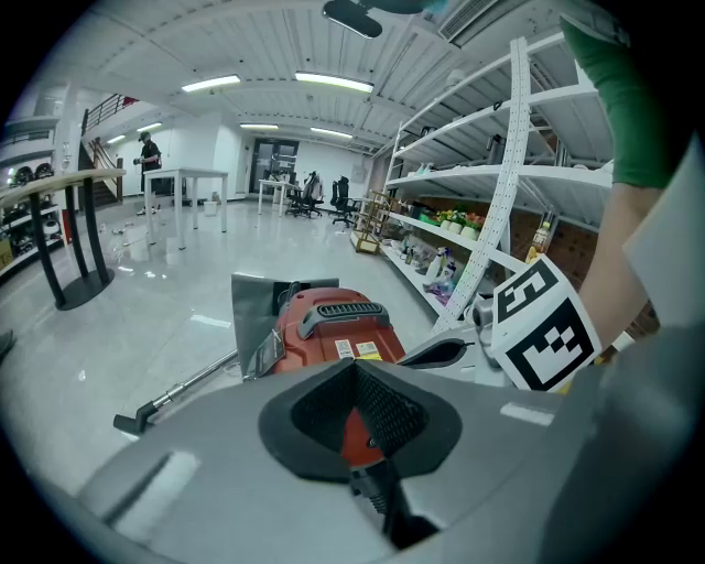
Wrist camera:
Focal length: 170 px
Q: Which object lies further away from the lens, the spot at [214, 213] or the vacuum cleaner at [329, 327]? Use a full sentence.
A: Ranking the spot at [214, 213] and the vacuum cleaner at [329, 327] by depth, the farther comes out as the spot at [214, 213].
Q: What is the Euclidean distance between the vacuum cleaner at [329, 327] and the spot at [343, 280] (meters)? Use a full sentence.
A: The direct distance between the vacuum cleaner at [329, 327] and the spot at [343, 280] works out to 1.15 m.
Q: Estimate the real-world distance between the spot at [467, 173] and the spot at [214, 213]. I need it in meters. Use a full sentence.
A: The segment joining the spot at [467, 173] and the spot at [214, 213] has a length of 3.79 m.
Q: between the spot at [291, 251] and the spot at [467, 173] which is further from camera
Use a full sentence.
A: From the camera's viewpoint, the farther of the spot at [291, 251] and the spot at [467, 173] is the spot at [291, 251].
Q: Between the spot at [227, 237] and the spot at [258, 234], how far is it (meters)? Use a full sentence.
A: The spot at [258, 234] and the spot at [227, 237] sit about 0.41 m from each other.
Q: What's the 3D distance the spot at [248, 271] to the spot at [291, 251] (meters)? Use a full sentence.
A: From the spot at [248, 271] to the spot at [291, 251] it is 0.60 m.
